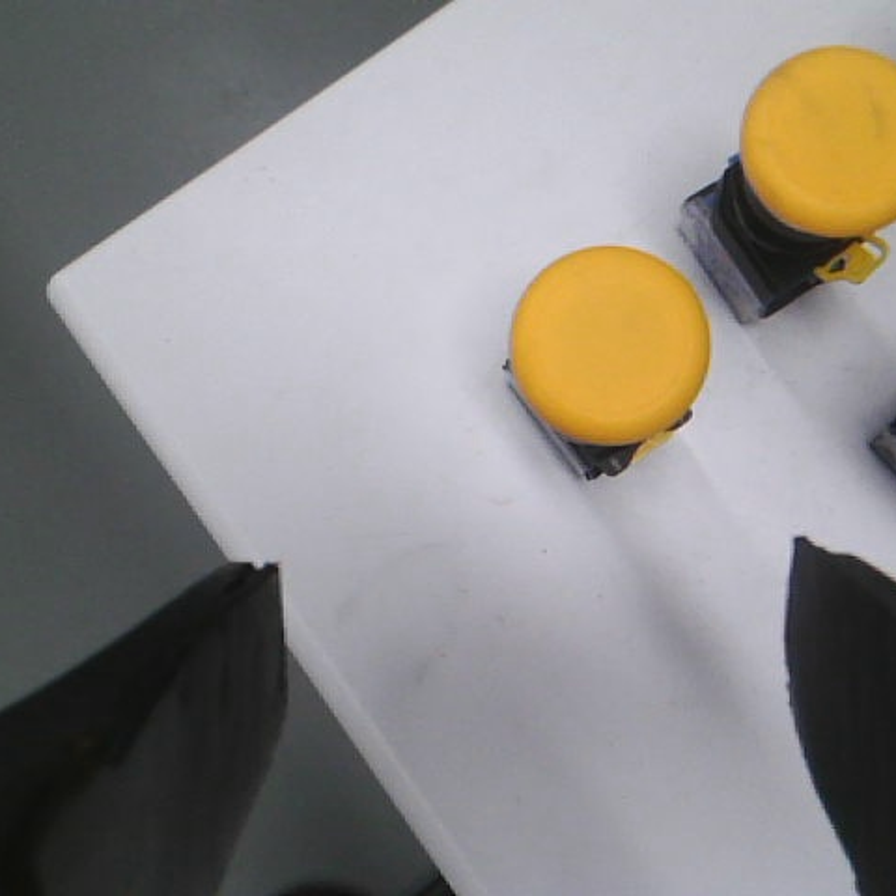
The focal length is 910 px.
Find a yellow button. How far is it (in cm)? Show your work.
Pixel: (609, 327)
Edges: (510, 346), (708, 346)
Span in pixels = 708 - 510 = 198 px
Physical span ≈ 3.7 cm
Distance = focal length · physical span / span in pixels = 910 · 3.7 / 198 = 17.0 cm
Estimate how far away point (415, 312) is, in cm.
24.7
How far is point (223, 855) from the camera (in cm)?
9.6
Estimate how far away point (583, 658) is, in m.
0.233
